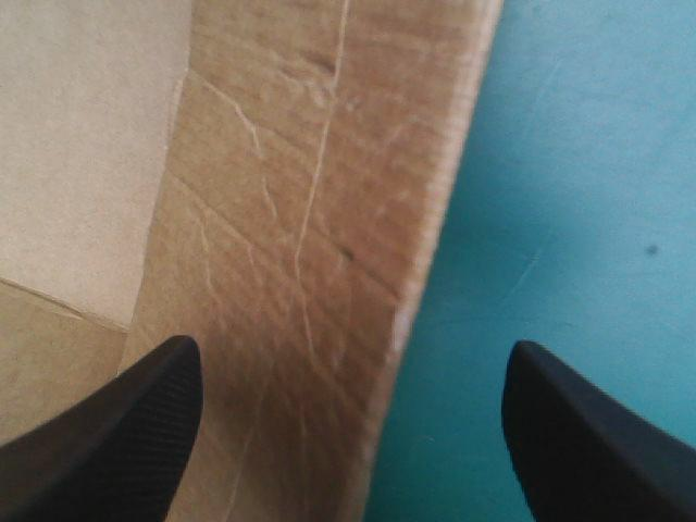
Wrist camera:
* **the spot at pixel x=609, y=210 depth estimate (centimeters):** 17.5
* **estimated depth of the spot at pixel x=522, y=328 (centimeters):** 18.9
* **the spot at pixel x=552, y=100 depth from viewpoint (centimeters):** 17.3
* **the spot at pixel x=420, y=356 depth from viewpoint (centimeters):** 20.1
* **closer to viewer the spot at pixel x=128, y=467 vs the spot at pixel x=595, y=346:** spot at pixel x=128, y=467
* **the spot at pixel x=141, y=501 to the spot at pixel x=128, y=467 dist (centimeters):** 1.0
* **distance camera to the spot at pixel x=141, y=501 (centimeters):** 9.3
